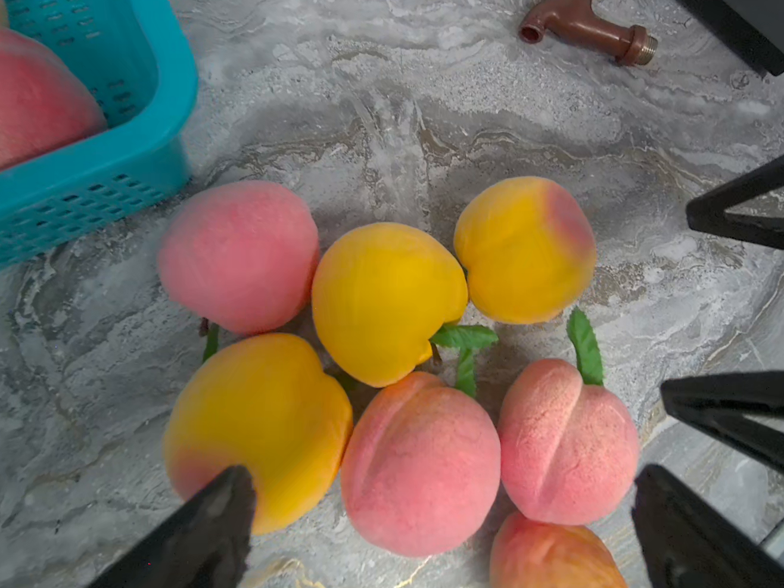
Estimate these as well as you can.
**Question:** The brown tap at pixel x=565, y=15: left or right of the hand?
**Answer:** right

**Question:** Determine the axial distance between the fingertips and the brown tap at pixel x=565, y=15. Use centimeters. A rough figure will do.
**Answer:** 28

